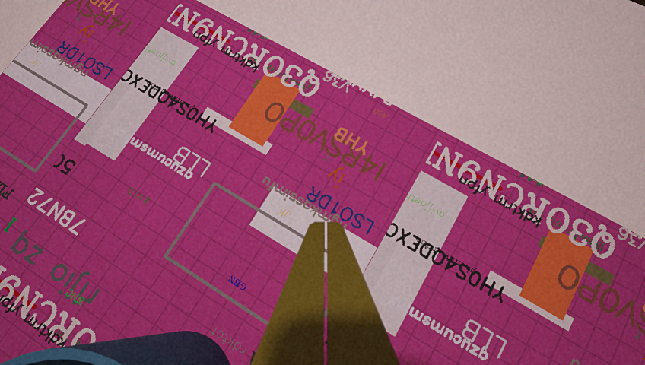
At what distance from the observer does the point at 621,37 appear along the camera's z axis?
0.736 feet

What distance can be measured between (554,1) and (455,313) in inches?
8.18

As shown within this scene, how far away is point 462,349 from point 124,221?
20.0 cm

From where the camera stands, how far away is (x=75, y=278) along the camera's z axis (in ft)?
0.653

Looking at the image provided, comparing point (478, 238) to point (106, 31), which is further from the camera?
point (106, 31)

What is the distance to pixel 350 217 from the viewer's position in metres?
0.203

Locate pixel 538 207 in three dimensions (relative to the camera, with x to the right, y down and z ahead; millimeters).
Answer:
(122, 14, 202)

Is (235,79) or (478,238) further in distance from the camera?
(235,79)

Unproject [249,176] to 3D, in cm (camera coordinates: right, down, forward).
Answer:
(-4.3, -0.4, 21.0)

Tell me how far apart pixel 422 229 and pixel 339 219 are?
0.154ft

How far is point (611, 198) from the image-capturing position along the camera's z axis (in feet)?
0.664

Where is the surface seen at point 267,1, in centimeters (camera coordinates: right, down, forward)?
(-3.7, -12.0, 23.6)

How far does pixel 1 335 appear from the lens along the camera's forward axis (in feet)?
0.634

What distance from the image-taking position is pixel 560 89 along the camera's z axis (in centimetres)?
21.8

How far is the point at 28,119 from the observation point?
0.221 metres

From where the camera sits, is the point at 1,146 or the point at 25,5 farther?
the point at 25,5

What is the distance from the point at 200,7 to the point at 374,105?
13.3 cm

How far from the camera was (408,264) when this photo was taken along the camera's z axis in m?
0.197

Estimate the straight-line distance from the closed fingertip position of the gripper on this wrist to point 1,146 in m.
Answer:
0.227

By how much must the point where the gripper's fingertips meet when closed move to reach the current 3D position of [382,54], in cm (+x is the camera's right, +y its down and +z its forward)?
(3.7, -9.5, 11.6)

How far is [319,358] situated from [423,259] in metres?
0.141

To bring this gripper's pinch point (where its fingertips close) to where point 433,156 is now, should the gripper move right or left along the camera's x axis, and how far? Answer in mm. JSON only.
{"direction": "right", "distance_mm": 65}

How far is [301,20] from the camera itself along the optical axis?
232 mm

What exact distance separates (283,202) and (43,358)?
0.408 ft
